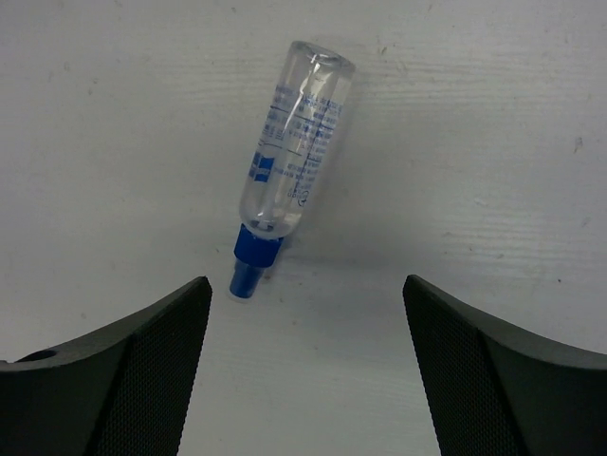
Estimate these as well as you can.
<question>Point [301, 41] to the blue cap at [257, 249], how far, in inches?</question>
<answer>Around 4.1 inches.</answer>
<question>Checking: how far is point [64, 243] from point [518, 230], in inches?</question>
<answer>Around 10.5 inches.</answer>
<question>distance camera the blue cap at [257, 249]
Measure in inches.</question>
<answer>Around 7.4 inches.</answer>
<question>How far from the camera would you say point [301, 41] is, in inches?</question>
<answer>Around 7.0 inches.</answer>
<question>Which is closer to where the photo was taken from, point [64, 243] or point [358, 165]?</question>
<answer>Point [358, 165].</answer>
<question>What's the range from the camera to point [551, 269], in inches?</question>
<answer>Around 7.4 inches.</answer>
<question>Straight-line distance, point [118, 116] to point [358, 165], in inches?</question>
<answer>Around 5.4 inches.</answer>
<question>Tell me how far it is between point [239, 63] and point [551, 269]. Measure in inches.</question>
<answer>Around 7.5 inches.</answer>
